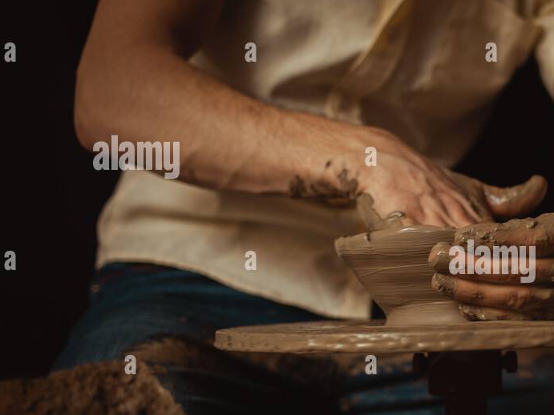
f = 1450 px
Of the spot at pixel [52, 197] and the spot at pixel [379, 203], the one farther from the camera is the spot at pixel [52, 197].
The camera is separated from the clay bowl on wheel at [401, 273] by 43 inches.
Looking through the camera, the pottery wheel at [451, 336] is about 38 inches away.
Of the spot at pixel [182, 134] and the spot at pixel [38, 131], the one sitting further away is the spot at pixel [38, 131].
The 3D distance between the pottery wheel at [451, 336] and the spot at pixel [182, 134] comes to 15 inches.
The clay bowl on wheel at [401, 273] and the spot at pixel [52, 197] sit about 27 inches from each other.
